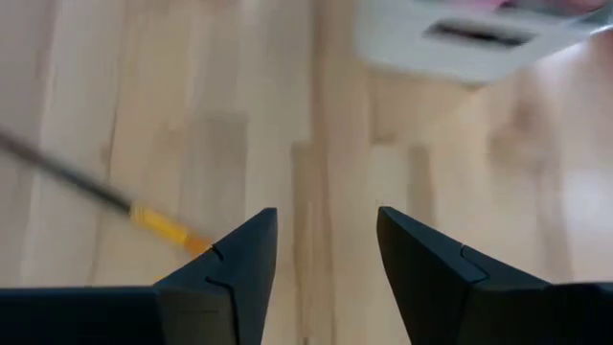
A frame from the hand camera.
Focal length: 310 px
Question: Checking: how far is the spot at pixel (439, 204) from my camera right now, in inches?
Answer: 8.6 inches

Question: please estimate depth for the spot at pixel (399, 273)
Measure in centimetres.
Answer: 9.2 centimetres

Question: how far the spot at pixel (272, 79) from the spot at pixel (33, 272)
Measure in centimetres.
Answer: 19.4 centimetres

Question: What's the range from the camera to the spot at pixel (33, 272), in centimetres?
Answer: 18.7 centimetres

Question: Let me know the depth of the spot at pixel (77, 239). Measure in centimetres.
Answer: 19.3 centimetres

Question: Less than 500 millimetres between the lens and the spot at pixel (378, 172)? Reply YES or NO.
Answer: YES

